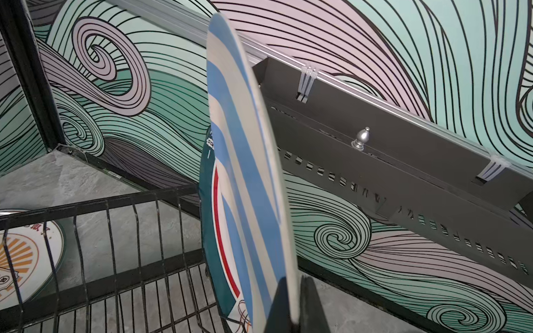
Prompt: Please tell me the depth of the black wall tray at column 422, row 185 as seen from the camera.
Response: The depth is 20.5 cm.

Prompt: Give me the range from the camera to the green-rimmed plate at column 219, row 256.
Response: Somewhere near 25.1 cm.

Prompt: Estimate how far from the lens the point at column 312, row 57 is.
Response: It's roughly 33.2 cm from the lens.

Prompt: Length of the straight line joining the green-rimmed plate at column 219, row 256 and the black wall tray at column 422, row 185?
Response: Looks like 21.0 cm.

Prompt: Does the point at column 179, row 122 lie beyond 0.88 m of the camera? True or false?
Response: False.

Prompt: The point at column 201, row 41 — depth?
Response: Somewhere near 34.3 cm.

